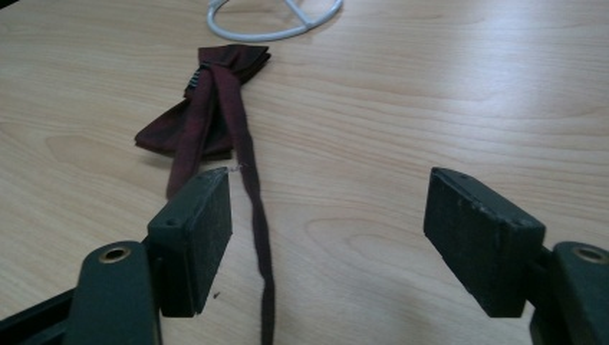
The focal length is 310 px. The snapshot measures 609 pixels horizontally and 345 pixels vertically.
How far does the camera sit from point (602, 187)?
14.6 centimetres

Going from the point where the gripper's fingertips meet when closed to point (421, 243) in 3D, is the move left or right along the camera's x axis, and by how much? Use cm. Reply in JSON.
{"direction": "right", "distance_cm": 4.4}

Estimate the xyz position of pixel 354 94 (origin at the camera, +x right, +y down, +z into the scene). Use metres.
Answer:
(0.034, -0.053, 0.212)

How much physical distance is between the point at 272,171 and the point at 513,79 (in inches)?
6.58

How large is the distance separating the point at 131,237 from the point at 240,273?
66 mm

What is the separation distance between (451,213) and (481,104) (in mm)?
135

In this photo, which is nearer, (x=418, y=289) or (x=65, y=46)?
(x=418, y=289)

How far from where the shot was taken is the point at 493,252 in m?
0.070

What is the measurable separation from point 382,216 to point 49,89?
0.974ft

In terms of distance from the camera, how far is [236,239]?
15.5cm

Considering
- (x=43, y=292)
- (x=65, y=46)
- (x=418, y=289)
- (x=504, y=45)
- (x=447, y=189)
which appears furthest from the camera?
(x=65, y=46)

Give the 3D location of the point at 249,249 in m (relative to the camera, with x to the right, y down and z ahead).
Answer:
(-0.026, 0.037, 0.151)

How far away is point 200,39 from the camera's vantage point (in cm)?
28.7

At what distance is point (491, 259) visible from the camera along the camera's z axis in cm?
7.0

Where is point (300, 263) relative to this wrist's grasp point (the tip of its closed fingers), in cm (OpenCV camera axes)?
(-1.0, 3.5, 3.0)

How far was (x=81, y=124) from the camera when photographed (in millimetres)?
231

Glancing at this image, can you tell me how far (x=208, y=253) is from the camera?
8.0cm

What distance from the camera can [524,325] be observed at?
0.114 metres

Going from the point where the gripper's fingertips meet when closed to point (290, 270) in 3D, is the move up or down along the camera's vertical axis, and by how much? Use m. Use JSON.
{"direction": "down", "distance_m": 0.038}

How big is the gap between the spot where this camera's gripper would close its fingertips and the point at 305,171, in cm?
6.4

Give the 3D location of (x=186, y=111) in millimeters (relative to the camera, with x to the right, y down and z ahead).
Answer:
(-75, -39, 198)

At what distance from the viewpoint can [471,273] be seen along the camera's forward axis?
78mm

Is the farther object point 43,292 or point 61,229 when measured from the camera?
point 61,229

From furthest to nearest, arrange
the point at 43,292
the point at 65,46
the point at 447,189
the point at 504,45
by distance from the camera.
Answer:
the point at 65,46 > the point at 504,45 > the point at 43,292 > the point at 447,189

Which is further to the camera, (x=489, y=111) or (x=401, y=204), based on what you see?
(x=489, y=111)

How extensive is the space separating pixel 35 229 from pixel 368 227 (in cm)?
18.5

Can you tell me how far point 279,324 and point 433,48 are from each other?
21.9 cm
